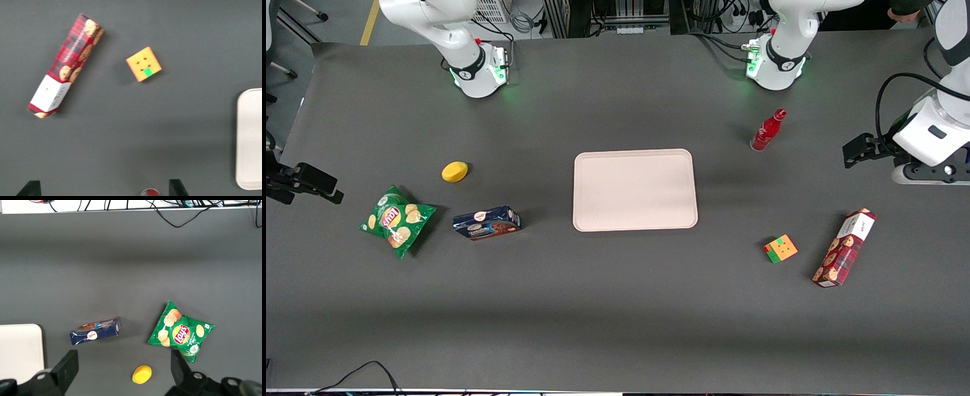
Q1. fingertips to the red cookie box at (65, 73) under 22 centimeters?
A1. No.

